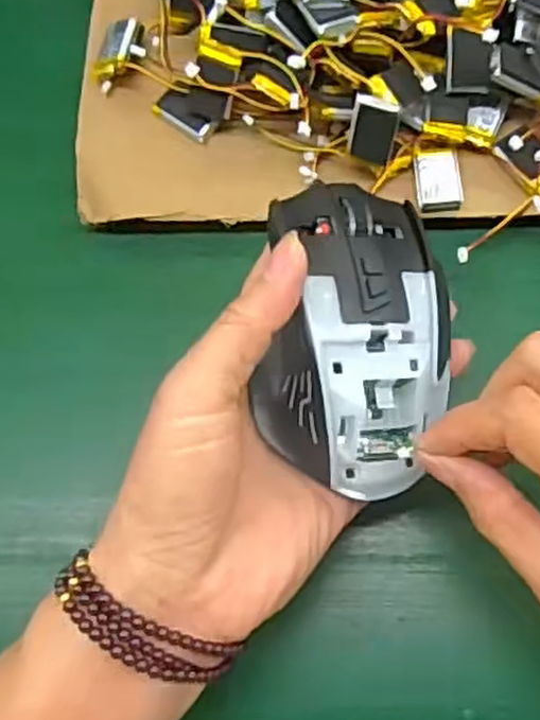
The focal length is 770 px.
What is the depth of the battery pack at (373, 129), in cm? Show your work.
Opposite edges: (380, 97), (368, 164)
Real span ~ 3.0 cm
Span in pixels = sqrt((380 - 368)**2 + (164 - 97)**2) = 68 px
Distance from the camera = focal length * real span / span in pixels = 770 * 3.0 / 68 = 34.0 cm
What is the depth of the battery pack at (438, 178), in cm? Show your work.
Opposite edges: (438, 150), (438, 212)
Real span ~ 2.8 cm
Span in pixels = 212 - 150 = 62 px
Distance from the camera = focal length * real span / span in pixels = 770 * 2.8 / 62 = 34.8 cm
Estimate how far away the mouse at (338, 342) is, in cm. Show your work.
Opposite edges: (371, 192), (337, 493)
Real span ~ 10.9 cm
Span in pixels = sqrt((371 - 337)**2 + (493 - 192)**2) = 303 px
Distance from the camera = focal length * real span / span in pixels = 770 * 10.9 / 303 = 27.7 cm
